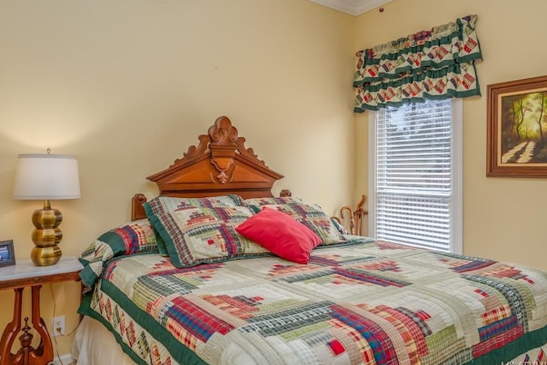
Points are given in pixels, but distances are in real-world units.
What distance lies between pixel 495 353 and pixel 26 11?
3.05 m

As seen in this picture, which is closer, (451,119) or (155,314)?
(155,314)

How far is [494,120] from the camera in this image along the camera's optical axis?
302 cm

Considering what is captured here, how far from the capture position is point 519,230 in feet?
9.56

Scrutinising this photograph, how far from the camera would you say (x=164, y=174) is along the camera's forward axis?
9.20 feet

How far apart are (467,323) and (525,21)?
2.44 m

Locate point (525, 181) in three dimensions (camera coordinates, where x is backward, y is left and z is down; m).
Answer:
(-2.87, -1.84, -0.01)

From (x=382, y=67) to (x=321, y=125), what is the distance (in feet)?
2.58

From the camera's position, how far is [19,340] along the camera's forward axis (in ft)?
7.23

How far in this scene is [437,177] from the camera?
135 inches

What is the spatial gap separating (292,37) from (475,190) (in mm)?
2077

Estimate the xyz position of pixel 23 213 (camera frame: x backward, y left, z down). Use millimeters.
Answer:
(-2360, 1527, 191)

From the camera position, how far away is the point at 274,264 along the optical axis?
2.19 m

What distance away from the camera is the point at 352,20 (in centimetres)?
409

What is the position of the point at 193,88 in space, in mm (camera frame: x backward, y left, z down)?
(-3029, 619, -731)

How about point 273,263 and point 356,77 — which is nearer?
point 273,263

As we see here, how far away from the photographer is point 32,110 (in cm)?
240

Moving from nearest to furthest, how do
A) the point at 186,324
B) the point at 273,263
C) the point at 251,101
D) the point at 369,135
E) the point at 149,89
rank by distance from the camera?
the point at 186,324 → the point at 273,263 → the point at 149,89 → the point at 251,101 → the point at 369,135

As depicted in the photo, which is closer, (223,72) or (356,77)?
(223,72)

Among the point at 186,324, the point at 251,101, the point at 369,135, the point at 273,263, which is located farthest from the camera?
the point at 369,135

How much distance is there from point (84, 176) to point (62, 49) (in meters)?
0.82

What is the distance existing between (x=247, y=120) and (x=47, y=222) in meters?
1.73

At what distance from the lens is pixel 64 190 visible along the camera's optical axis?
2.17 m
